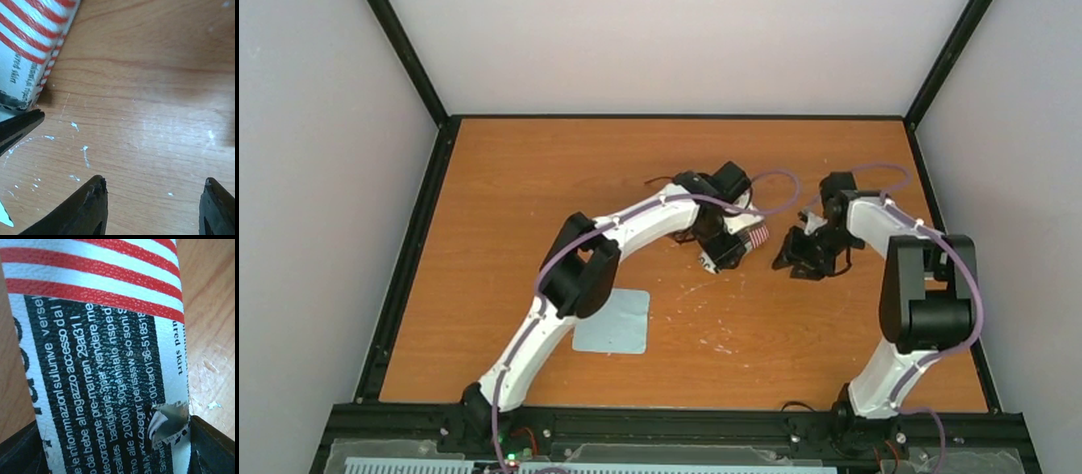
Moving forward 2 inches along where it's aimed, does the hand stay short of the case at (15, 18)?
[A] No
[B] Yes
[A]
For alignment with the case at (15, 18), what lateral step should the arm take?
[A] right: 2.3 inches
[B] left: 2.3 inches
[B]
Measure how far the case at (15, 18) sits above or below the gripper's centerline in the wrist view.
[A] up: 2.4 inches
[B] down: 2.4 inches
[A]
